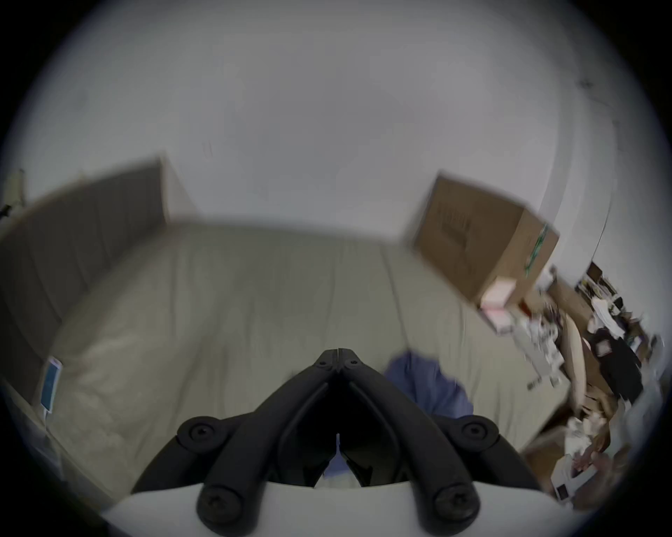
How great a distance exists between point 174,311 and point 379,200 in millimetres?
1035

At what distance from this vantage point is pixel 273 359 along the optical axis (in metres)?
0.363

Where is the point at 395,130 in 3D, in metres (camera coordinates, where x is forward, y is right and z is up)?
(0.821, 0.300, 0.705)

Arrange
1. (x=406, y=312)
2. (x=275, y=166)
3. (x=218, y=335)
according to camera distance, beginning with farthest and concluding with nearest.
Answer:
(x=275, y=166)
(x=406, y=312)
(x=218, y=335)

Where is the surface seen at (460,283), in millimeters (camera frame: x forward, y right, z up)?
(795, 563, -64)

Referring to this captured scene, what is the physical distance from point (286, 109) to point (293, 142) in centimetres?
17.3

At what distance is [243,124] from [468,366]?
1.273m

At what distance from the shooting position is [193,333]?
348 mm

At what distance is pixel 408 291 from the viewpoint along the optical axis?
68.8 cm

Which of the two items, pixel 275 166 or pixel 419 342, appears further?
pixel 275 166

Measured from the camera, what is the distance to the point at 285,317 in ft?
1.518

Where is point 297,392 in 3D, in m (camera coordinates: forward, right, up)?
(0.069, -0.016, -0.049)

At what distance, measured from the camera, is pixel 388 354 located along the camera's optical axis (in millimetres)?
438

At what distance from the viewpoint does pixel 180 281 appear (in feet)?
1.490

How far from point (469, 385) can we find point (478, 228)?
63.6 cm

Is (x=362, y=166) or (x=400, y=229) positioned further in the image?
(x=400, y=229)

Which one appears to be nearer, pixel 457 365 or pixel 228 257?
pixel 457 365

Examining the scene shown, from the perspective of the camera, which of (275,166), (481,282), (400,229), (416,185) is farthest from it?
(400,229)

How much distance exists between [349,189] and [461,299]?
75.2 cm

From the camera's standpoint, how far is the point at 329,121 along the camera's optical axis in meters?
0.763

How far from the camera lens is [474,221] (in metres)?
0.734

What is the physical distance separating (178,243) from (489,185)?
5.883 ft

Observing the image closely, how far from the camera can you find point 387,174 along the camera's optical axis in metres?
0.958
